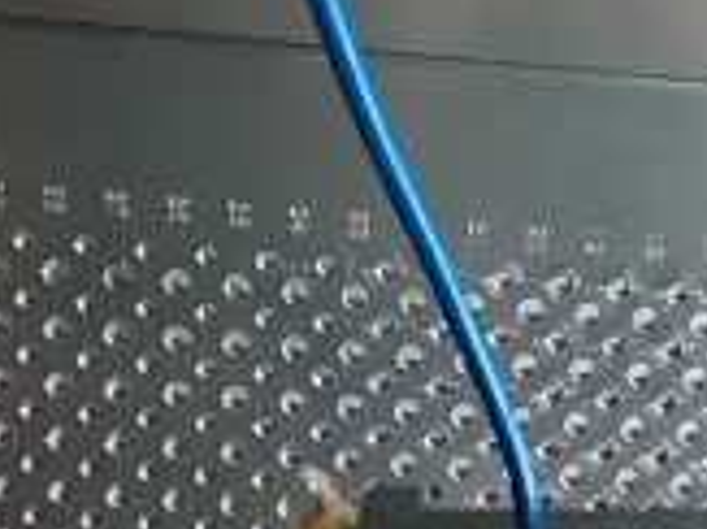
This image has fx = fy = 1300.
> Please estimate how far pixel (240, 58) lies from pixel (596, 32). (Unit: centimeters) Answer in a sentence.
From pixel (240, 58) to pixel (596, 32) it is 11.5 cm.
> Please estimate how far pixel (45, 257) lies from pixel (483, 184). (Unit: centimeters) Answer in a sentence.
From pixel (45, 257) to pixel (483, 184) it is 14.9 cm.
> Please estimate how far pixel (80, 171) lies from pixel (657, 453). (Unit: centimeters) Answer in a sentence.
From pixel (80, 171) to pixel (657, 453) it is 21.7 cm.
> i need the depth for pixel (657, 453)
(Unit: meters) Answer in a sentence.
Looking through the camera, pixel (657, 453) is about 0.448 m away.
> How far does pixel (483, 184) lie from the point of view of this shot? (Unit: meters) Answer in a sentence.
The camera sees pixel (483, 184) at a depth of 0.435 m.
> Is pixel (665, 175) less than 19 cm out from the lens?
no
